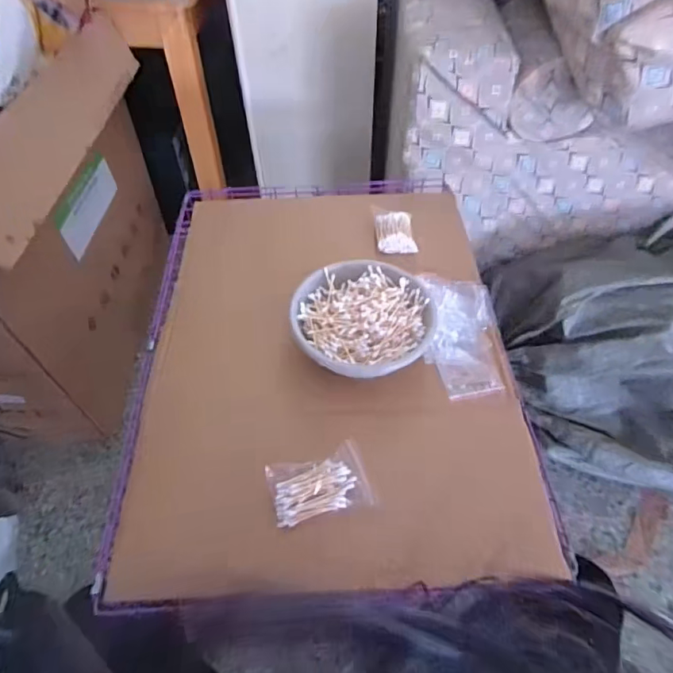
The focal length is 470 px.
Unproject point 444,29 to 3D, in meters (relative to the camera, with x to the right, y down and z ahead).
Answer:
(0.192, -0.547, 0.845)

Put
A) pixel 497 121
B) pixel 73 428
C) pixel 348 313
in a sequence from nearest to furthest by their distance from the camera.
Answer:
pixel 348 313 → pixel 497 121 → pixel 73 428

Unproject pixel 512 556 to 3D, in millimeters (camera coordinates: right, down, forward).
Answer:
(189, 237, 509)

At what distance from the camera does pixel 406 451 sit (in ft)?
1.861

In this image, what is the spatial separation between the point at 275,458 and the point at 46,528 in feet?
2.687

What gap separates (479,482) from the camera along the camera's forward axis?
545 mm

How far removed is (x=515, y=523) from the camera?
0.522 m

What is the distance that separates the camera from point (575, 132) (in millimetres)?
929

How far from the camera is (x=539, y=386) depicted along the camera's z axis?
108.8 cm

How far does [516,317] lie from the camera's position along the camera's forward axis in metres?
1.131

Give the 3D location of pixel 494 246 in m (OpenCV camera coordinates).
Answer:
(0.381, -0.217, 1.138)

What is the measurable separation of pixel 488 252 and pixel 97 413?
1.050m

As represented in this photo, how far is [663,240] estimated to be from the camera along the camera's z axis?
1.046 m

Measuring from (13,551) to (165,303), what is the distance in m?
0.737

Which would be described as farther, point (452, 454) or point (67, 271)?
point (67, 271)

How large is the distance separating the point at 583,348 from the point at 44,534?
4.074 ft

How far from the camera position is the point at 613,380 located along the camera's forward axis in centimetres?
101.2

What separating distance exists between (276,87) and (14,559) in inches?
47.68

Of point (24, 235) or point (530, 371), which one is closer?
point (24, 235)

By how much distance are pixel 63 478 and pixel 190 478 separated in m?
0.804

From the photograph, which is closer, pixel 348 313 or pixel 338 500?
pixel 338 500

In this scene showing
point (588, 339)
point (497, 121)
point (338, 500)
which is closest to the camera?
point (338, 500)

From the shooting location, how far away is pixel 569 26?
0.764 meters
